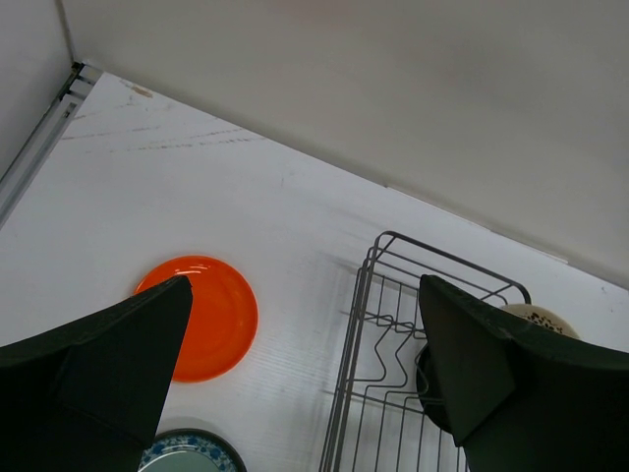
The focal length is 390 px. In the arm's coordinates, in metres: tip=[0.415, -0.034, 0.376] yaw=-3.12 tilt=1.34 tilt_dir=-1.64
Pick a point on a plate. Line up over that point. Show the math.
Plate: at (219, 336)
Where the gripper would land: (201, 374)
Gap right in the image ~ 0.017 m
Gap up in the image ~ 0.046 m
Image right, in the arm's axes = (cos(yaw), sin(yaw)) = (cos(-3.12), sin(-3.12)) = (-1.000, -0.022)
Image up, in the arm's axes = (-sin(yaw), cos(yaw)) = (0.022, -1.000)
Move = gap right * image right + gap up * image up = 0.017 * (-1.000, -0.022) + 0.046 * (0.022, -1.000) = (-0.016, -0.046) m
Target = tip + move = (0.415, -0.034) + (-0.016, -0.046) = (0.399, -0.080) m
Length of the move = sqrt((-0.016)**2 + (-0.046)**2) = 0.049 m
Lined up before the move (within 0.02 m)? 0.049 >= 0.02, so no
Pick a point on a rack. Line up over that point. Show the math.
Rack: at (380, 430)
Where the gripper would land: (201, 374)
Gap right in the image ~ 0.239 m
Gap up in the image ~ -0.061 m
Image right, in the arm's axes = (cos(yaw), sin(yaw)) = (cos(-3.12), sin(-3.12)) = (-1.000, -0.022)
Image up, in the arm's axes = (-sin(yaw), cos(yaw)) = (0.022, -1.000)
Move = gap right * image right + gap up * image up = 0.239 * (-1.000, -0.022) + (-0.061) * (0.022, -1.000) = (-0.240, 0.056) m
Target = tip + move = (0.415, -0.034) + (-0.240, 0.056) = (0.175, 0.022) m
Length of the move = sqrt((-0.240)**2 + 0.056**2) = 0.246 m
Lined up before the move (within 0.02 m)? 0.246 >= 0.02, so no
